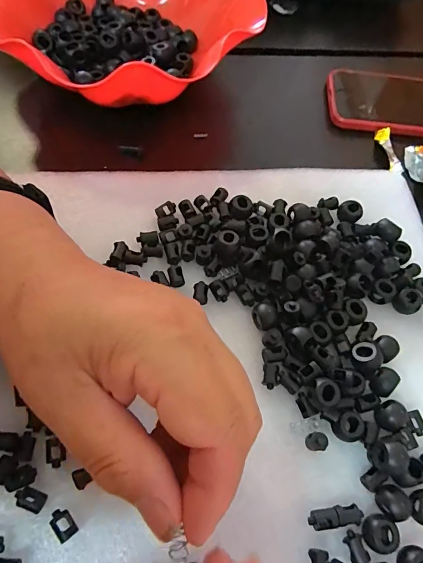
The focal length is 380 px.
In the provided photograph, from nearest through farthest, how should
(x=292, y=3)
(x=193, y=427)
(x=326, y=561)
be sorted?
(x=193, y=427), (x=326, y=561), (x=292, y=3)

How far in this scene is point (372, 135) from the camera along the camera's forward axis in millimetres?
350

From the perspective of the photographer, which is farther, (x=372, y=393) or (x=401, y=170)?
(x=401, y=170)

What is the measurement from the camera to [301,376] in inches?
8.61

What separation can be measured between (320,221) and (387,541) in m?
0.198

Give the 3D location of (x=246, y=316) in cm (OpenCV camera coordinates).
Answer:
(2.3, 2.4, 24.8)

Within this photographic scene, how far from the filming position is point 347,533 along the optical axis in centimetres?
19.1

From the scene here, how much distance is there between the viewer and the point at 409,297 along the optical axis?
0.255m

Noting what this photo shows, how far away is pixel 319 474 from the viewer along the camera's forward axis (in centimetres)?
20.6

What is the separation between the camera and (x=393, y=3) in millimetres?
437

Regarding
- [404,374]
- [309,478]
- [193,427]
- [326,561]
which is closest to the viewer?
[193,427]

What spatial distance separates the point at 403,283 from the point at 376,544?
15.9cm

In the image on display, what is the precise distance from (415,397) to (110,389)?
200mm

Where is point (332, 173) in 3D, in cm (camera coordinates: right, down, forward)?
(9.8, -8.6, 31.0)

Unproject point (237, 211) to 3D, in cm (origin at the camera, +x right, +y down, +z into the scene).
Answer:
(1.8, -5.0, 27.5)

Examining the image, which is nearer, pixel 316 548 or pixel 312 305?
pixel 316 548

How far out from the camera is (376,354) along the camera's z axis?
221mm

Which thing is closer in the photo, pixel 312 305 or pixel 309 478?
pixel 309 478

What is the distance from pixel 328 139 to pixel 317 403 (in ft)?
0.850

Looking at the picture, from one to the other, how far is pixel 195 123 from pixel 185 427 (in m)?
0.313

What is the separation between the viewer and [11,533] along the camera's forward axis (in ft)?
0.591

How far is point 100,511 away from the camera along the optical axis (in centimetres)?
18.8

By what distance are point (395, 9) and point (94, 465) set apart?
54.2 centimetres
